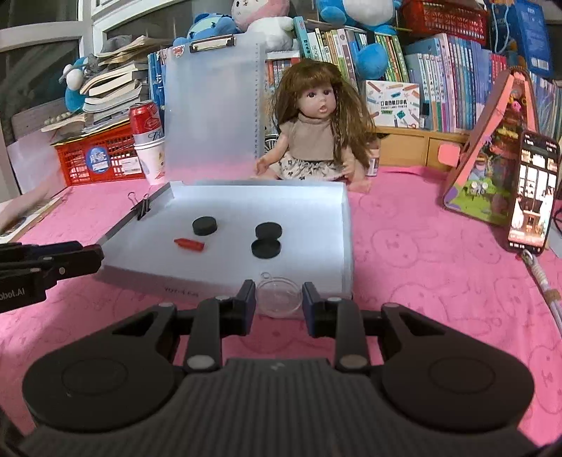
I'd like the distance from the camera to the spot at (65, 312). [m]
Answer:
0.214m
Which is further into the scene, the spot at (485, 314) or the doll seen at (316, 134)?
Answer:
The doll seen at (316, 134)
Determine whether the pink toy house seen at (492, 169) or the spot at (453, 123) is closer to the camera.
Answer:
The pink toy house seen at (492, 169)
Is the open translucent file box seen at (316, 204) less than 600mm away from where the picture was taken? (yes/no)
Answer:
Yes
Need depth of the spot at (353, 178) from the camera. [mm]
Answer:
427mm
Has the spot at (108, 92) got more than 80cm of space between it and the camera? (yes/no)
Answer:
No
